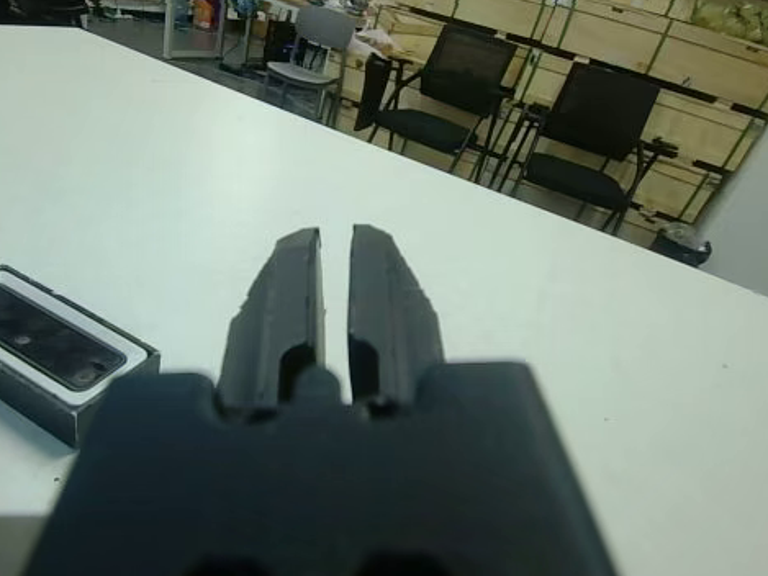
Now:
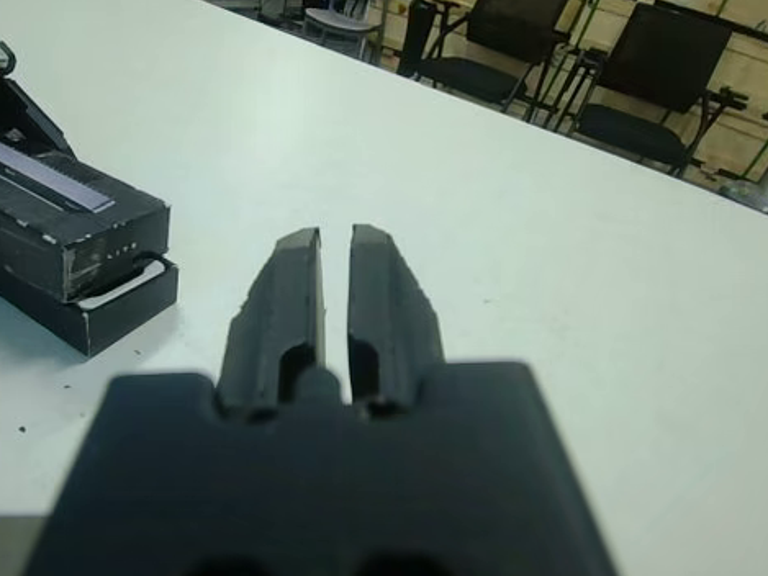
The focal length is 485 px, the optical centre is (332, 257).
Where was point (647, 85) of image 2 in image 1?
[586, 137]
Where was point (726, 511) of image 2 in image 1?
[670, 568]
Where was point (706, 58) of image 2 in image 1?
[639, 111]
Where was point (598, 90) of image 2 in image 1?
[542, 141]
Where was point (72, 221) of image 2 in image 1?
moved
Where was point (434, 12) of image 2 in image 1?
[390, 68]
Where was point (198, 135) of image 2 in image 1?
[167, 204]
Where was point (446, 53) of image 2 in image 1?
[401, 105]
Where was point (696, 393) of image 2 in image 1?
[639, 451]
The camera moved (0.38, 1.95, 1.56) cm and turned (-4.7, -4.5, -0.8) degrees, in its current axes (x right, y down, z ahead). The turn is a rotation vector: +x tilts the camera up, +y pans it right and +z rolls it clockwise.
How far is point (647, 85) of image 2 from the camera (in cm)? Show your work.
Match in image 1: (586, 137)
Lens distortion: small
Corrected for the turn = (586, 137) rotated by (4.7, 4.5, 0.8) degrees = (646, 91)
Parallax in y = 91 - 85 = 6 px, too small to triangulate
Depth ≈ 200.7 cm
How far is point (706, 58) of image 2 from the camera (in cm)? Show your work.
Match in image 1: (639, 111)
Lens distortion: small
Corrected for the turn = (639, 111) rotated by (4.7, 4.5, 0.8) degrees = (708, 62)
Parallax in y = 62 - 58 = 4 px, too small to triangulate
Depth ≈ 193.4 cm
